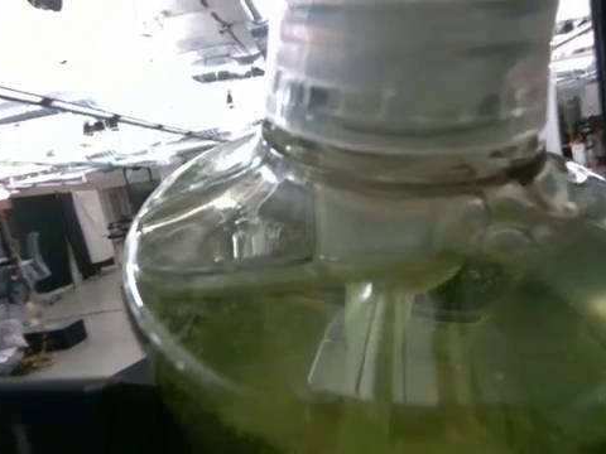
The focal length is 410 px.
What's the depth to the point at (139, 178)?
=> About 166.0 inches from the camera.
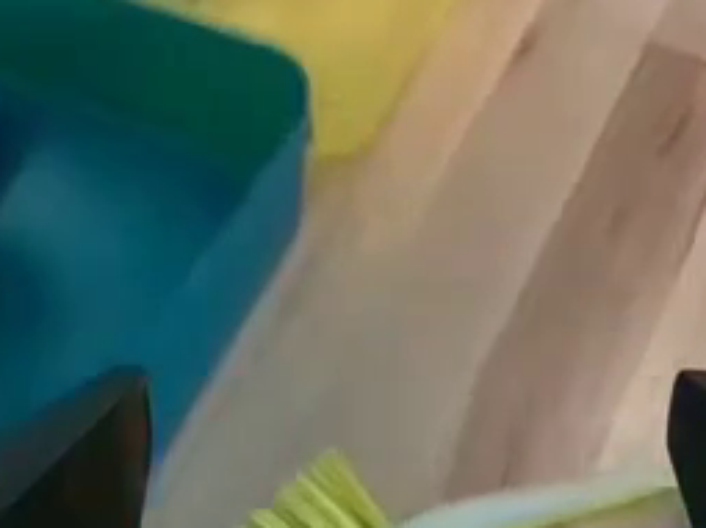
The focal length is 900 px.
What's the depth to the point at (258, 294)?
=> About 11.7 inches from the camera.
